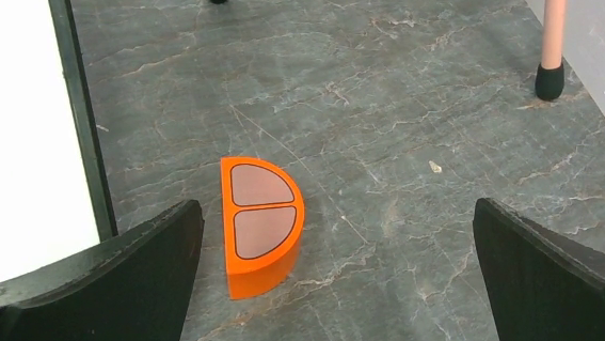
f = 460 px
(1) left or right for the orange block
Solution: left
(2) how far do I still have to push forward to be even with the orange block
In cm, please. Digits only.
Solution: 4.5
